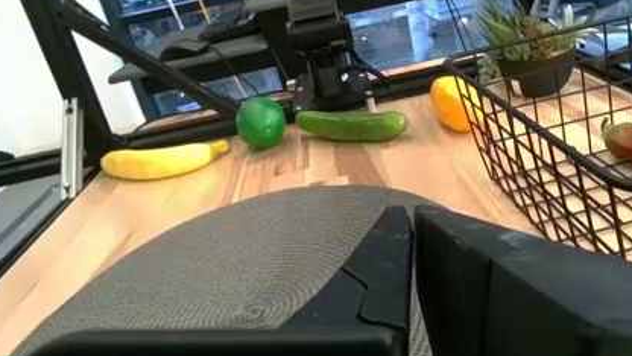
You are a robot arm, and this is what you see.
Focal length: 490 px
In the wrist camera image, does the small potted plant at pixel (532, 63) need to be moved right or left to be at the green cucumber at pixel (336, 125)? left
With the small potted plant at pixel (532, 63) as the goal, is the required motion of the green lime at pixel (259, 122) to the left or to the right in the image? right
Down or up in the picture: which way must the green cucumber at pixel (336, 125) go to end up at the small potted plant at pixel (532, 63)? up
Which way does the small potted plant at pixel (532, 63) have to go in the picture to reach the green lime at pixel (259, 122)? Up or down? down
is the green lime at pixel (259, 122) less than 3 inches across Yes
